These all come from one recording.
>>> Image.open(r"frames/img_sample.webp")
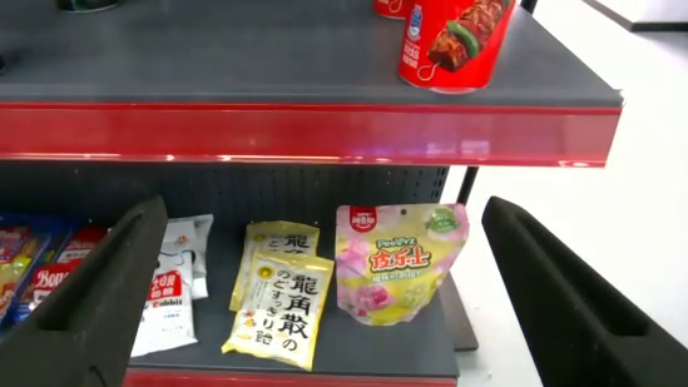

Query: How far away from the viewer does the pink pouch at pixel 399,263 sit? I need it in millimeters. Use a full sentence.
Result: The pink pouch at pixel 399,263 appears at a camera distance of 558 millimeters.
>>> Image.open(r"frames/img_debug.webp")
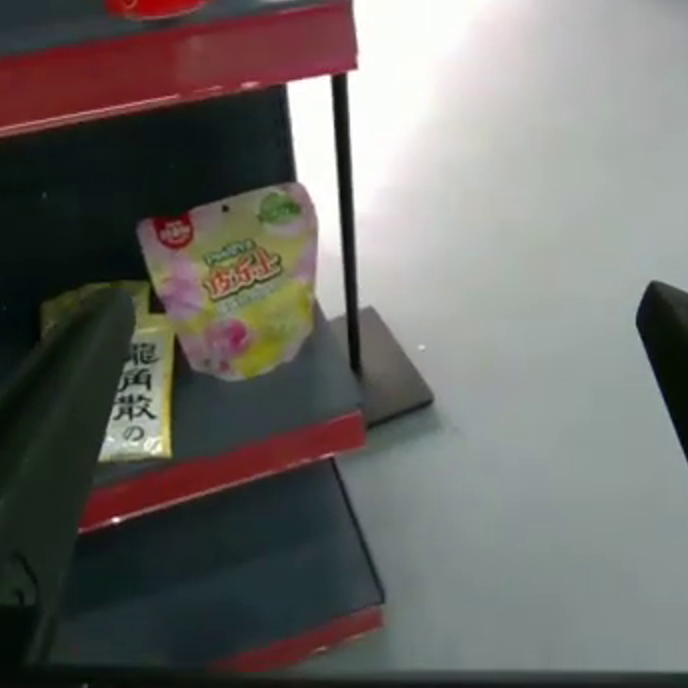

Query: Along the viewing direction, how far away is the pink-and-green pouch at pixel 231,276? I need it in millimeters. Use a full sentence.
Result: The distance from the camera to the pink-and-green pouch at pixel 231,276 is 659 millimeters.
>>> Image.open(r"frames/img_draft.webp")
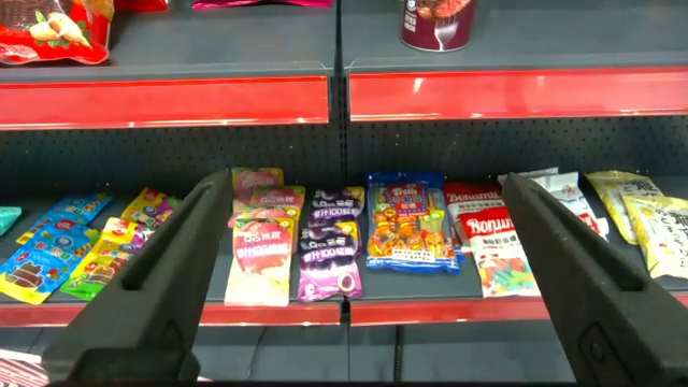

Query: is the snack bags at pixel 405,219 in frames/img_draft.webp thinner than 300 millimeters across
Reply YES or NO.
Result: YES.
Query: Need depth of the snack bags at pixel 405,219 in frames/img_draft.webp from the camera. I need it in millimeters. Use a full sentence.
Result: From the lens, the snack bags at pixel 405,219 in frames/img_draft.webp is about 670 millimeters away.
